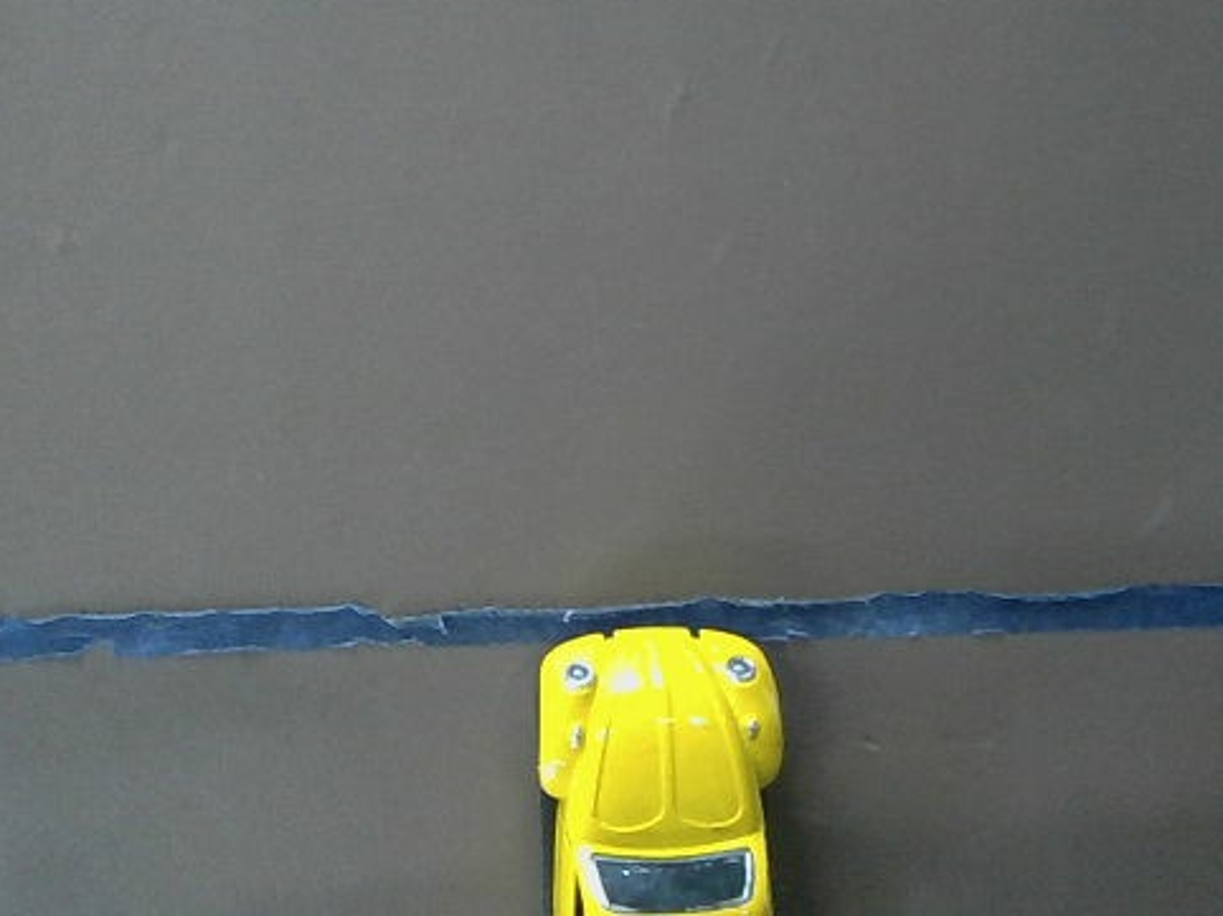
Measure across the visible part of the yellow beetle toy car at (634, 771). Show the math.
Real span ≈ 4.6 cm
Opposite edges: (539, 771), (777, 771)
Span in pixels = 777 − 539 = 238 px
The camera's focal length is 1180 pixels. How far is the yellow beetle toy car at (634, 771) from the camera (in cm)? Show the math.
Depth = focal length × real span ÷ span in pixels = 1180 × 4.6 ÷ 238 = 22.8 cm
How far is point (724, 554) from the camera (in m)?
0.246
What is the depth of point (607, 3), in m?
0.234
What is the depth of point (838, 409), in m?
0.244
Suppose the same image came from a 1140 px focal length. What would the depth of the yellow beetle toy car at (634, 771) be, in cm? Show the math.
Depth = focal length × real span ÷ span in pixels = 1140 × 4.6 ÷ 238 = 22.0 cm
